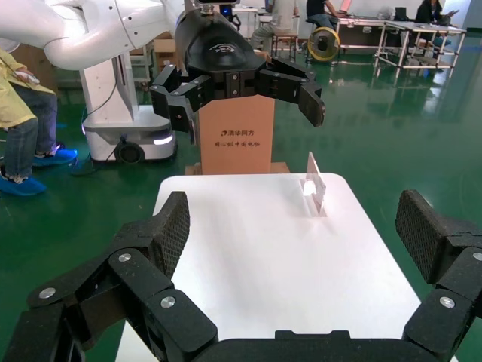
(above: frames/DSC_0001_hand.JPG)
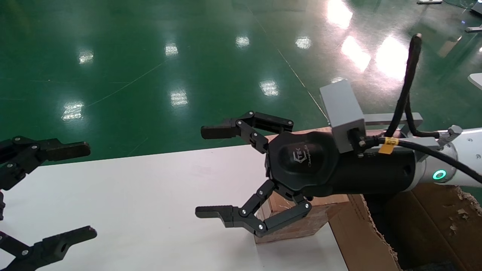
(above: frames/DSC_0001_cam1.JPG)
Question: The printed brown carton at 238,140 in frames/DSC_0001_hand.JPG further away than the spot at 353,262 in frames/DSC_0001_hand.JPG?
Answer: yes

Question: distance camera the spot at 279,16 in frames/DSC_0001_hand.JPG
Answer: 4.31 metres

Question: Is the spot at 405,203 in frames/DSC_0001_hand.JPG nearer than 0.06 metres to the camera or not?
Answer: no

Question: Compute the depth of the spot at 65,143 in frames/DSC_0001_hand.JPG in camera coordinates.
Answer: 2.95 metres

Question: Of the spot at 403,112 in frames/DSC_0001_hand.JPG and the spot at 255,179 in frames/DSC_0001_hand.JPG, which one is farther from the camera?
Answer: the spot at 403,112 in frames/DSC_0001_hand.JPG

